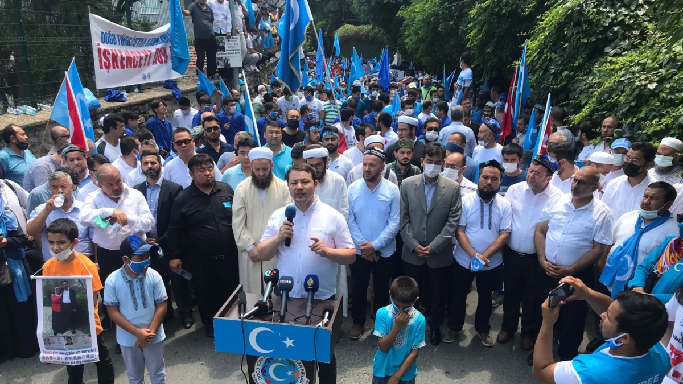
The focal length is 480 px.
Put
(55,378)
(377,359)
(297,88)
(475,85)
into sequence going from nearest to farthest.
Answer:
(377,359) → (55,378) → (297,88) → (475,85)

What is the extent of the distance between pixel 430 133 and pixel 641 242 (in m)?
3.60

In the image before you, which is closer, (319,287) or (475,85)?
(319,287)

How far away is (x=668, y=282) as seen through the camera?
11.8 ft

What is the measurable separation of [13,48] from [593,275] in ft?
28.3

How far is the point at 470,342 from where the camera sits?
5.13 m

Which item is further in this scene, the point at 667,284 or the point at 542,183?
the point at 542,183

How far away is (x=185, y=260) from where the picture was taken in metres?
5.25

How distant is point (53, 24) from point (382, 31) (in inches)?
914

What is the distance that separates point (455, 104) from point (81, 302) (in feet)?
37.0

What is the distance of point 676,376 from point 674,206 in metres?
1.81

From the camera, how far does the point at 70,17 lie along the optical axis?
8.63 meters

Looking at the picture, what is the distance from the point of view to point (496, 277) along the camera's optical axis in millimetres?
5004

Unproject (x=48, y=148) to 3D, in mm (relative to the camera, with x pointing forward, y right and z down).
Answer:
(7613, -4630, -693)

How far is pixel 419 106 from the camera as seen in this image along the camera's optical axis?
12.1 m

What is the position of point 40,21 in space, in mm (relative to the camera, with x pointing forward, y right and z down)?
(7945, -4973, -2817)

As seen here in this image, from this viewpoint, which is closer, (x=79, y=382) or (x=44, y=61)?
(x=79, y=382)

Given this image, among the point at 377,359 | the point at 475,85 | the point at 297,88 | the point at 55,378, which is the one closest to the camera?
the point at 377,359

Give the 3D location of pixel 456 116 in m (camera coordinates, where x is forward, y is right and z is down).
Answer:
(8.11, 1.93, -1.27)

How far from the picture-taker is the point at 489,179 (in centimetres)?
471

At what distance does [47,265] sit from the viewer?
3.91 meters

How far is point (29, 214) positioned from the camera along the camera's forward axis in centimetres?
487

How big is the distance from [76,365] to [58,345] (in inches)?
14.4
